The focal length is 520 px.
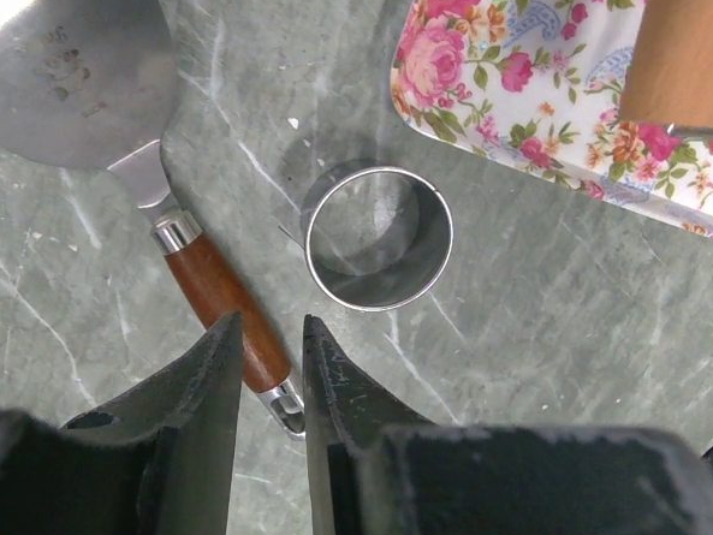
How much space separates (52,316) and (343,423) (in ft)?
0.68

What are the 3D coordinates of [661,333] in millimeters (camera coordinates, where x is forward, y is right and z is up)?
(303, 165, -36)

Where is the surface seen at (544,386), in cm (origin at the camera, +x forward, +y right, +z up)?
(30.0, 10.2, -6.6)

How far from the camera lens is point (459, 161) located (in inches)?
9.53

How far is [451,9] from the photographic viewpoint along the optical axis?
0.21 metres

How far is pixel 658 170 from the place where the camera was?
26.1cm

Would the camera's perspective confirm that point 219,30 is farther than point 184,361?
Yes

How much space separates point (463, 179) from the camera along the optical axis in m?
0.25

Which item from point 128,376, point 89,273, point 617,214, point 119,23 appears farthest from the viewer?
point 617,214

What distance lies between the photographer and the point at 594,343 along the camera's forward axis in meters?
0.30

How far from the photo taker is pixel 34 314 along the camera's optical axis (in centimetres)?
22.3

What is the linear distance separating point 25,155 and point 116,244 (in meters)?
0.05

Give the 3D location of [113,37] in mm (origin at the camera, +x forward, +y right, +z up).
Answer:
(175, -87, 82)

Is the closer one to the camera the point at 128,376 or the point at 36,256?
the point at 36,256

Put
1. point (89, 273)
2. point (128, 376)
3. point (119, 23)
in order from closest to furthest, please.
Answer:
point (119, 23), point (89, 273), point (128, 376)

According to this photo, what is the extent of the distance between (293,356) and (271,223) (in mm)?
70

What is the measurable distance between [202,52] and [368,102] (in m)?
0.07

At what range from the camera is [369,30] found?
0.21 meters

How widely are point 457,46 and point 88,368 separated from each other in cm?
22.3

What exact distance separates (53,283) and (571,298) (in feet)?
0.84

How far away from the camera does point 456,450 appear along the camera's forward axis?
3.4cm

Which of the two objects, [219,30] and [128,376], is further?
[128,376]

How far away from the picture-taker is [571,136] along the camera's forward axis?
0.806 feet
